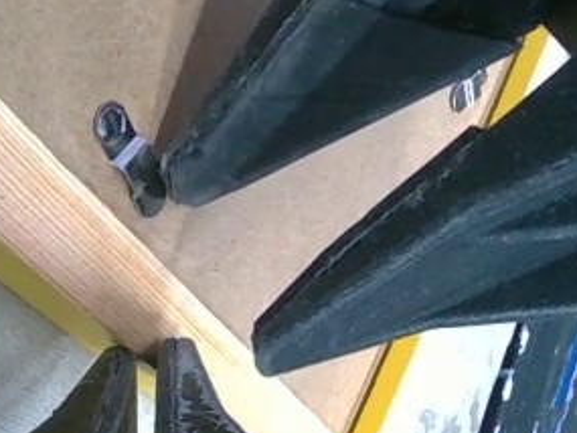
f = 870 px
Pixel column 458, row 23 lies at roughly 14.7 cm from the camera.
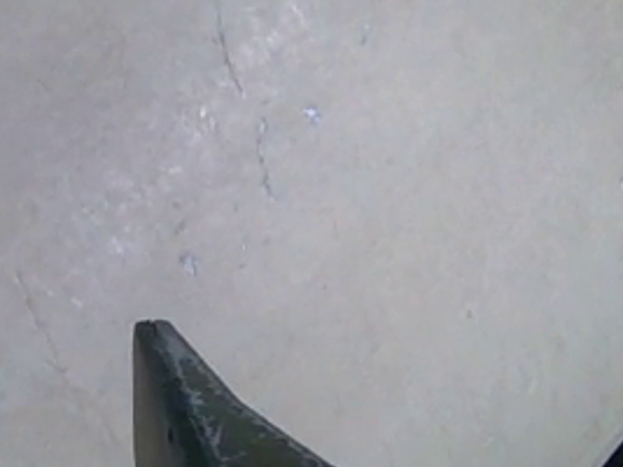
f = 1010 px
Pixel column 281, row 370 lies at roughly 38.9 cm from the camera.
